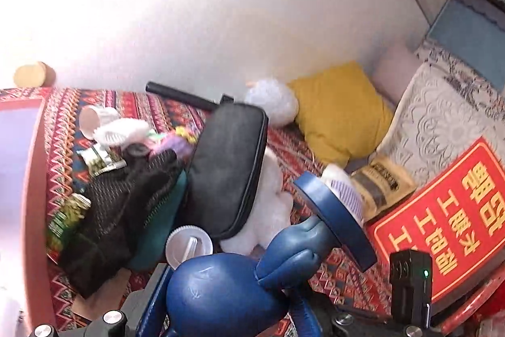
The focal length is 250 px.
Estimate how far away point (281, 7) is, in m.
0.540
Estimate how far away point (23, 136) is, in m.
0.235
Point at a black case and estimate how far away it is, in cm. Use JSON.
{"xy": [226, 169], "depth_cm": 34.3}
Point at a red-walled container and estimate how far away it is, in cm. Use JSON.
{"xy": [34, 214], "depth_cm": 17.8}
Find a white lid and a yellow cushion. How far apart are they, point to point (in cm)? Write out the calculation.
White lid: pixel (188, 244), depth ≈ 30.4 cm
Yellow cushion: pixel (340, 117), depth ≈ 72.1 cm
Difference in the image plane ≈ 53.7 cm
Depth difference = 72.1 − 30.4 = 41.7 cm
Total distance = √(difference in the image plane² + depth difference²) = √(53.7² + 41.7²) = 68.0 cm
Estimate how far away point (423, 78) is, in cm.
54.8
